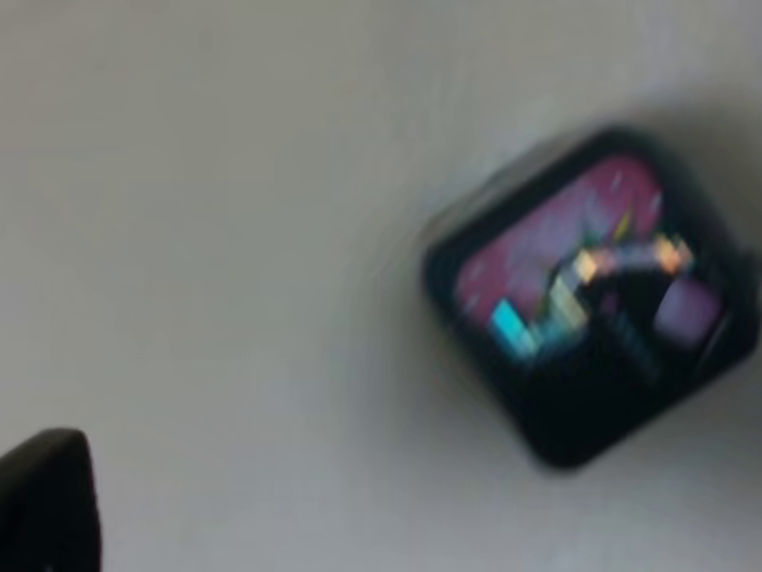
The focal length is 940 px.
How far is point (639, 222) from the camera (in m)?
0.149
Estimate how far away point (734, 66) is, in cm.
23.0
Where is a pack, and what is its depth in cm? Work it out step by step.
Location: (589, 290)
Edges: (481, 370), (714, 211)
Apparent size = sqrt((714 - 481)**2 + (370 - 211)**2) = 282 px
Physical size ~ 4.5 cm
Distance = focal length * physical size / apparent size = 940 * 4.5 / 282 = 15.0 cm
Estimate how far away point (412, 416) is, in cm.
23.4
